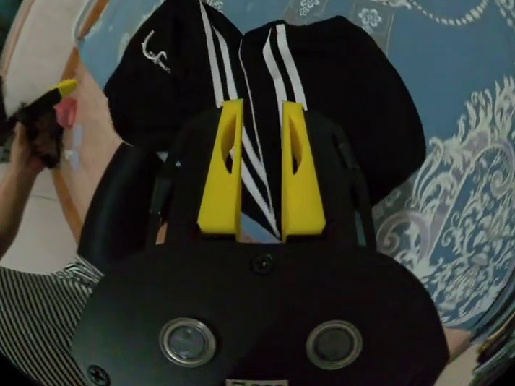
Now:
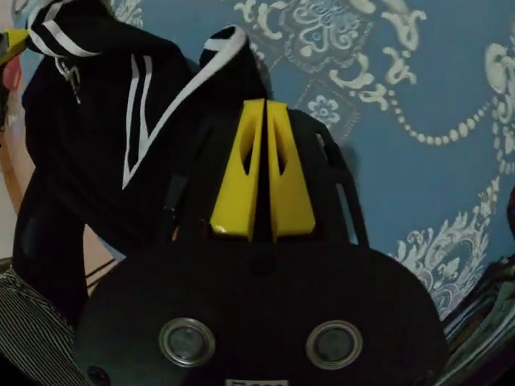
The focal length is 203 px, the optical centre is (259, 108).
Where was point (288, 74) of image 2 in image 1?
[338, 3]
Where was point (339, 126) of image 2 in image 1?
[382, 23]
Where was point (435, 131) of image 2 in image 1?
[454, 16]
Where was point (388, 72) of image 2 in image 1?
out of view
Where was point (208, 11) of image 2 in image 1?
out of view
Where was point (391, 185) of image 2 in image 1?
[437, 55]
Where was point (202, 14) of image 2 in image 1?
out of view
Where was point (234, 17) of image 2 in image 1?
out of view
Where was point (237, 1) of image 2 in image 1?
out of view
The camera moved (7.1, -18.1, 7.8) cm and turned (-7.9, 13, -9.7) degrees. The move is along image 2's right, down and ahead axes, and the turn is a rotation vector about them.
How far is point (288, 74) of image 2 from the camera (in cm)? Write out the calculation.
Match in image 1: (338, 3)
Lens distortion: too large to triangulate
Depth by eye ≈ 26.2 cm
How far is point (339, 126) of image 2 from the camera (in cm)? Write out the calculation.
Match in image 1: (382, 23)
Lens distortion: too large to triangulate
Depth by eye ≈ 24.5 cm
